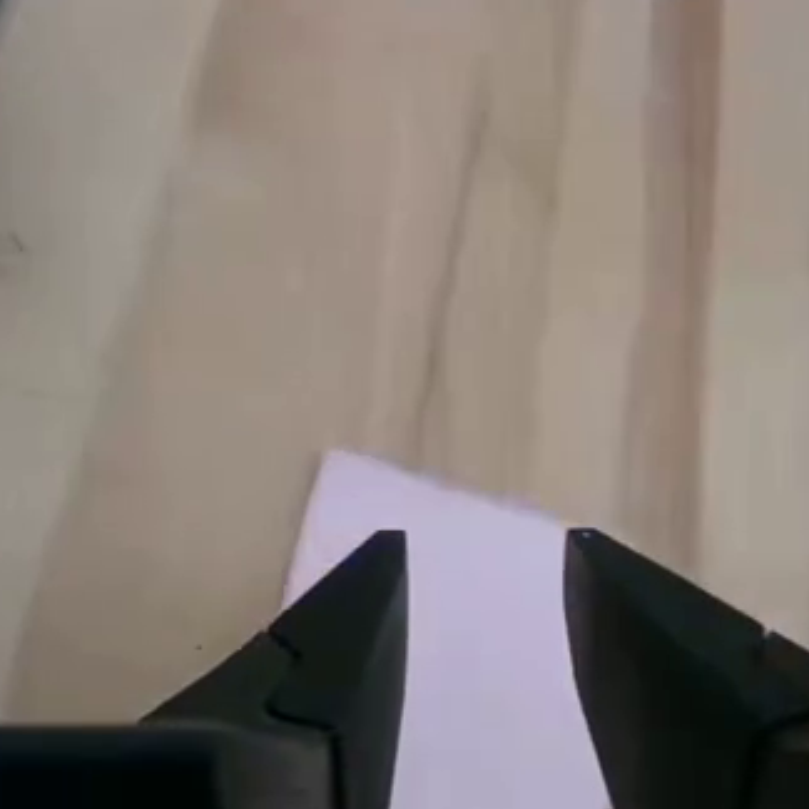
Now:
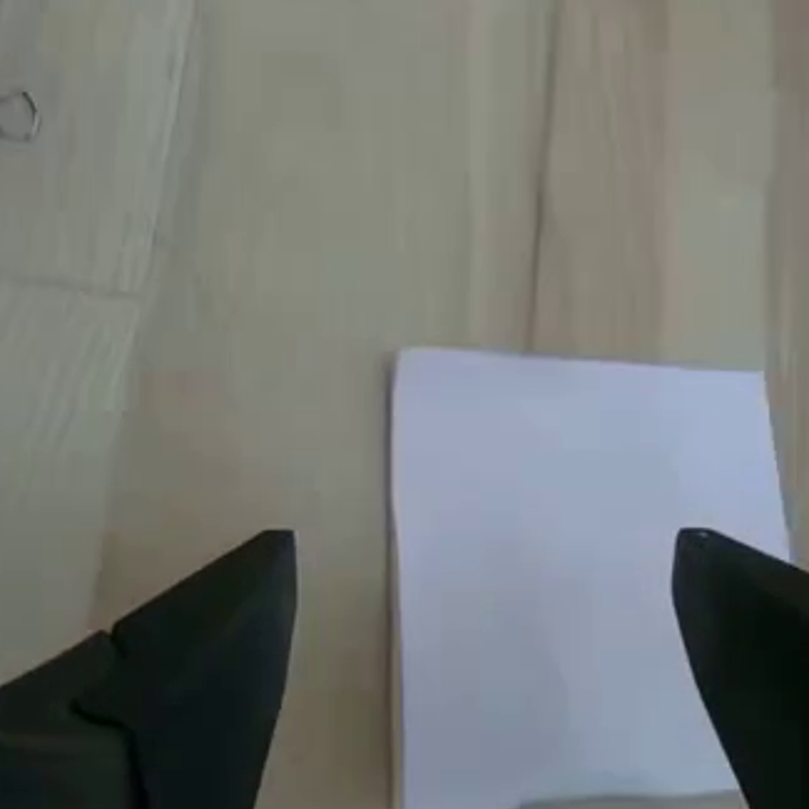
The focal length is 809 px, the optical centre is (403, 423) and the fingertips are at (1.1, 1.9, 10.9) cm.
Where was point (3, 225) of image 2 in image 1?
out of view
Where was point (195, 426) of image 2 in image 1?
[125, 522]
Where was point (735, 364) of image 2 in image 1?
[590, 504]
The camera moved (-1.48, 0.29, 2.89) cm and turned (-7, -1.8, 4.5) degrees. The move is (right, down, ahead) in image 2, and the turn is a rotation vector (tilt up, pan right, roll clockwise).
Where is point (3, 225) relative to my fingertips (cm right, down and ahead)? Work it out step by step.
Same point in image 1: out of view, so can't triangulate
Estimated depth: about 12.7 cm
Right of the camera = (x - centre x) * depth / focal length = (3 - 403) * 12.7 / 809 = -6.3 cm
Down from the camera = (y - centre y) * depth / focal length = (225 - 423) * 12.7 / 809 = -3.1 cm
Offset = (right, down, depth) - fingertips = (-6.3, -3.1, 12.7) - (1.1, 1.9, 10.9) = (-7.4, -5.0, 1.8) cm
Between the fingers? no
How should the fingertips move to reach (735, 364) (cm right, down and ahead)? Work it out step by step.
Same point in image 1: (590, 504)
Lens distortion: small
With the camera's turn undone = (590, 504) rotated by (7, 1.8, -4.5) degrees = (618, 389)
Parallax in x = 618 - 735 = -117 px
Pixels from centre = 618 - 403 = 215 px
Depth = (focal length * move right - pixels from centre * move ahead) / parallax = (809 * (-1.48) - 215 * 2.89) / (-117) = (-1197.32 - 621.35) / (-117) = -1818.67 / (-117) = 15.5 cm
Right of the camera = (x - centre x) * depth / focal length = (735 - 403) * 15.5 / 809 = 6.4 cm
Down from the camera = (y - centre y) * depth / focal length = (364 - 423) * 15.5 / 809 = -1.1 cm
Offset = (right, down, depth) - fingertips = (6.4, -1.1, 15.5) - (1.1, 1.9, 10.9) = (5.3, -3.0, 4.6) cm
Between the fingers? no
